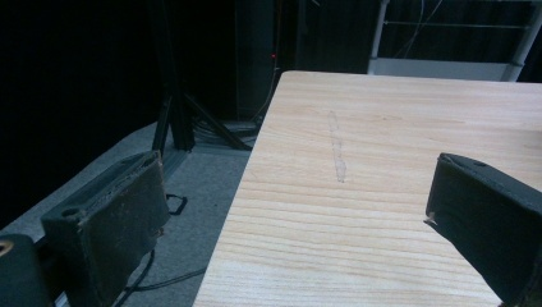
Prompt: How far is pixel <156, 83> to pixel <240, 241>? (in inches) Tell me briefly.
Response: Pixel <156, 83> and pixel <240, 241> are 54.1 in apart.

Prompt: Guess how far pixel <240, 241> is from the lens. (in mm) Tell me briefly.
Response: From where the picture was taken, pixel <240, 241> is about 180 mm away.

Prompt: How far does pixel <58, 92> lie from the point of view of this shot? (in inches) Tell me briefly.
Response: The camera sees pixel <58, 92> at a depth of 37.0 in.

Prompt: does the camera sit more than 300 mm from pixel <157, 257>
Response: Yes

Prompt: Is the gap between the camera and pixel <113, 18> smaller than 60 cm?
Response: No

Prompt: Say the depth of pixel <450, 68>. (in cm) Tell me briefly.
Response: Measured from the camera, pixel <450, 68> is 130.9 cm away.

